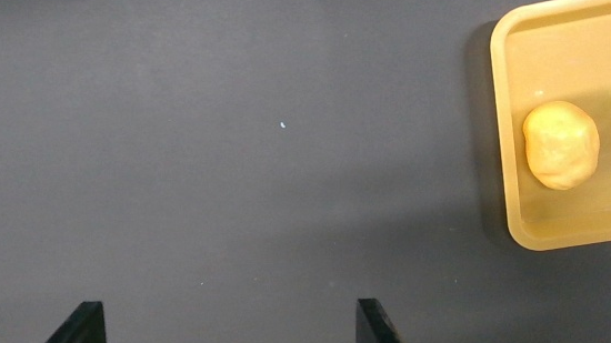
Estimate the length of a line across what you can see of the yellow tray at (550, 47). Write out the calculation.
True size ≈ 25.9 cm
Opposite edges: (551, 1), (551, 248)
Size in the image = 248 - 1 = 247 px
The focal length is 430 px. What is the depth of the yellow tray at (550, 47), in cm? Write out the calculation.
Depth = focal length · true size / size in the image = 430 · 25.9 / 247 = 45.1 cm
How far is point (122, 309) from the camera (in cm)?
54.8
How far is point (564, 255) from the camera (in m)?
0.50
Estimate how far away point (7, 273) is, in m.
0.55
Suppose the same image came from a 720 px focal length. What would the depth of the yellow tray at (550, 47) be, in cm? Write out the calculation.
Depth = focal length · true size / size in the image = 720 · 25.9 / 247 = 75.5 cm
